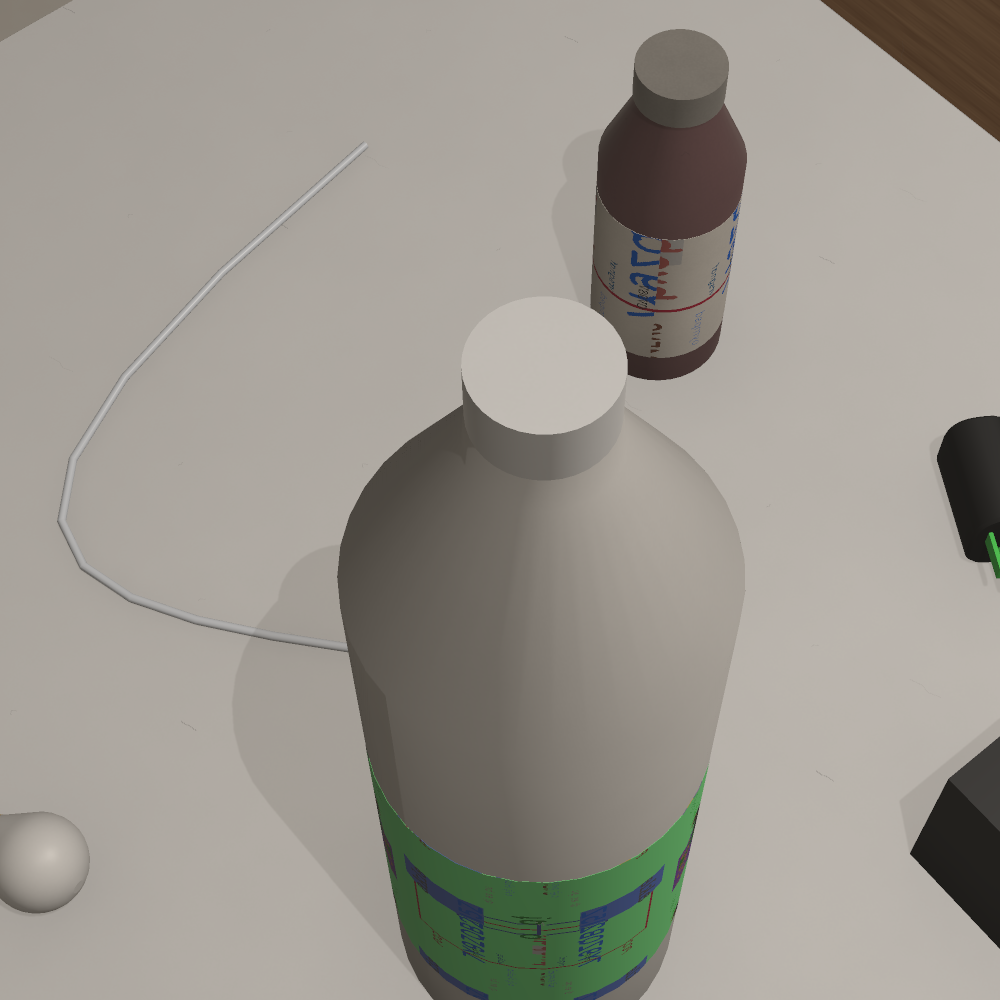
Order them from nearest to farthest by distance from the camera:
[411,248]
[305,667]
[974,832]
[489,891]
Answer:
1. [489,891]
2. [974,832]
3. [305,667]
4. [411,248]

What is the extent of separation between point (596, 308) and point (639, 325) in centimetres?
2.3

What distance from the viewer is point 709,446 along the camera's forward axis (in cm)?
69.7

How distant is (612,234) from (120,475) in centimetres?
20.0

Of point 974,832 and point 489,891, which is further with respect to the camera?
point 974,832

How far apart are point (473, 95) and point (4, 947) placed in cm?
38.6

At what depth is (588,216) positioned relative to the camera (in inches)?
29.57

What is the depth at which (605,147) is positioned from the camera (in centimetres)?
63.4

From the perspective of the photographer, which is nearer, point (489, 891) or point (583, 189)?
point (489, 891)

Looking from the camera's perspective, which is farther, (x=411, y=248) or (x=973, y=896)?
(x=411, y=248)

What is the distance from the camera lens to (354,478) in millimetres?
692

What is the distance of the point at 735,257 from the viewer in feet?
2.43

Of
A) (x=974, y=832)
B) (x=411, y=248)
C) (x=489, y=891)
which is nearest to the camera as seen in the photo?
(x=489, y=891)

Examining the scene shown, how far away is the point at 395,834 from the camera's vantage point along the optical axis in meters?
0.48

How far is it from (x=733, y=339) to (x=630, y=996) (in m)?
0.26

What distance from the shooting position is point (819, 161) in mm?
764

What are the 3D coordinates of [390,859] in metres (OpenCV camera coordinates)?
(-0.030, 0.098, 0.519)

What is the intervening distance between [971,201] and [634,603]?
0.43m

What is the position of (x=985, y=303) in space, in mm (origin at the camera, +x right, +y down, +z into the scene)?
(186, -75, 728)

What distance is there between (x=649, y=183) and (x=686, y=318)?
0.07 meters

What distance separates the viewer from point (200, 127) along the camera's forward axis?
0.78m

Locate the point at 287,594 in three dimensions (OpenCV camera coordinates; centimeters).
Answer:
(-7.5, 3.3, 66.9)

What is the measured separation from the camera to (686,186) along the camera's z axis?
0.62 meters
